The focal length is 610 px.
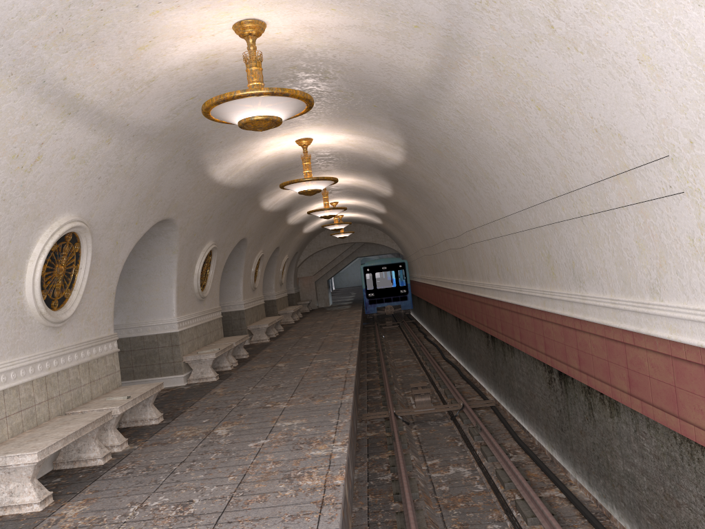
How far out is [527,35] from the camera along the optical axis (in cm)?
416

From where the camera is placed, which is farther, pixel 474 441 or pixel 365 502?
pixel 474 441

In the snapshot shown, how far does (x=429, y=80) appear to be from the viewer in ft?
20.2

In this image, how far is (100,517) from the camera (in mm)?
4809

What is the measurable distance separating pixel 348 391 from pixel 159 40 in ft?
17.5

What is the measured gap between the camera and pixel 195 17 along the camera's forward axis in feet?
16.8

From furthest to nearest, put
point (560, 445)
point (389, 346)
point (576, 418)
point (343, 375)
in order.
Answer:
point (389, 346) → point (343, 375) → point (560, 445) → point (576, 418)

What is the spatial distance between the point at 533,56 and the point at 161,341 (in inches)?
343

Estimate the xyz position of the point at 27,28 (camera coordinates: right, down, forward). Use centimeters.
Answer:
(-225, -163, 423)

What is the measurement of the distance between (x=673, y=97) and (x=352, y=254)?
94.3 ft

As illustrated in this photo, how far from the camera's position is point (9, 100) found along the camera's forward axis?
4687mm

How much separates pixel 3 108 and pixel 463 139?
4.77 metres

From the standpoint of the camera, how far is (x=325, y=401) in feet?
27.0

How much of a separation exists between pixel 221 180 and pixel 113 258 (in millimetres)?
2951

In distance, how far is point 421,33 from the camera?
5.14 meters

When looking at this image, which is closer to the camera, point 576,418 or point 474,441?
point 576,418

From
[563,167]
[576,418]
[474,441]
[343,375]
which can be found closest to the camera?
[563,167]

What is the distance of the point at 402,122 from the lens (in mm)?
8207

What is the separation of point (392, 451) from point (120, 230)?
16.3 feet

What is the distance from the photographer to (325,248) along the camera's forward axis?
97.8 feet

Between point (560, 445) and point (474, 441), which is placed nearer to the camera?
point (560, 445)

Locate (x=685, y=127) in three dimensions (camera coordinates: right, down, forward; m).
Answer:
(1.84, -0.76, 3.38)

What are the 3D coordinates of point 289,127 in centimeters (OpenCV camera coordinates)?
(-97, -210, 938)
